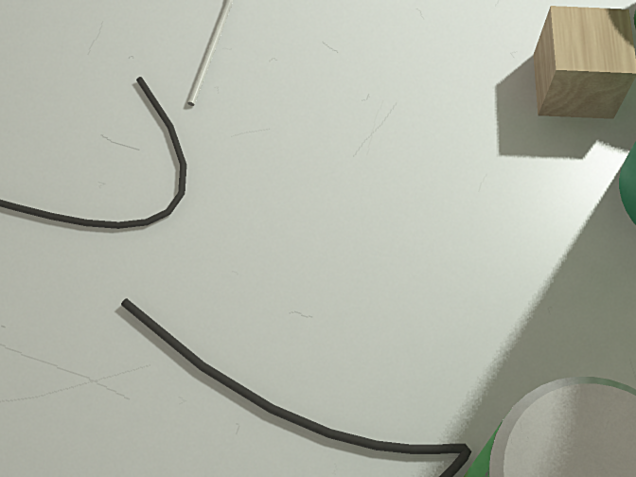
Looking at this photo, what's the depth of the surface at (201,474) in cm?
42.7cm
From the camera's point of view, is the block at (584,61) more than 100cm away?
no
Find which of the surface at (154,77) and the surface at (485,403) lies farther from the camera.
the surface at (154,77)
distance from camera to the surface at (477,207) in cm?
49.1cm
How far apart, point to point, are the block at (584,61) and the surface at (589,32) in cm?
1.9cm
